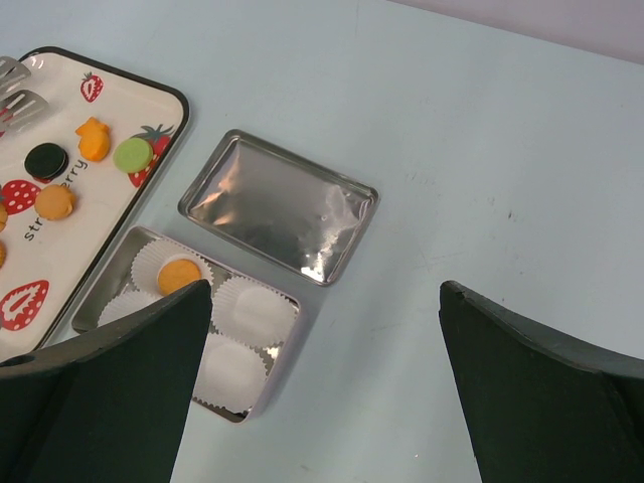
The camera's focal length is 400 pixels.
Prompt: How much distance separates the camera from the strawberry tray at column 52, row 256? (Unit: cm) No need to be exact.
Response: 43 cm, roughly.

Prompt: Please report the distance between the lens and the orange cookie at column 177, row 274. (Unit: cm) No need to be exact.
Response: I'd estimate 40 cm.

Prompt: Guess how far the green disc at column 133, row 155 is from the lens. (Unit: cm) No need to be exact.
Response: Close to 45 cm.

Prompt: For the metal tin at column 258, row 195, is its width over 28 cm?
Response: No

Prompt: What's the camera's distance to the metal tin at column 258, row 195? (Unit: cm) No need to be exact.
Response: That's 43 cm.

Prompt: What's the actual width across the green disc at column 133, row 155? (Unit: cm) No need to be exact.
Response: 4 cm

